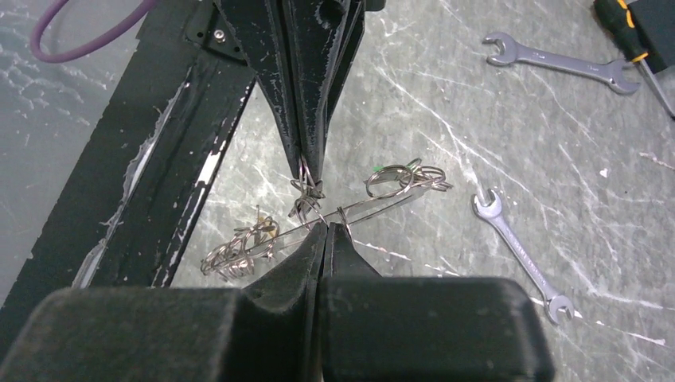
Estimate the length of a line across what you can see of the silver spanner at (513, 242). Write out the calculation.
Real span: about 13.8 cm
Edges: (487, 205), (558, 308)
Span in pixels = sqrt((558 - 487)^2 + (308 - 205)^2) = 125 px
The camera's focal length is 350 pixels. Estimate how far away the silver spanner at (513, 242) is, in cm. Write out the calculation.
Depth = focal length * real span / span in pixels = 350 * 13.8 / 125 = 38.6 cm
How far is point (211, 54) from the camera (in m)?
0.36
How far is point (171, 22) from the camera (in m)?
0.36
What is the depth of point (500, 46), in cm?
43.1
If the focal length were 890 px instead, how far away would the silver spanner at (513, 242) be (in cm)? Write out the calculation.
Depth = focal length * real span / span in pixels = 890 * 13.8 / 125 = 98.3 cm
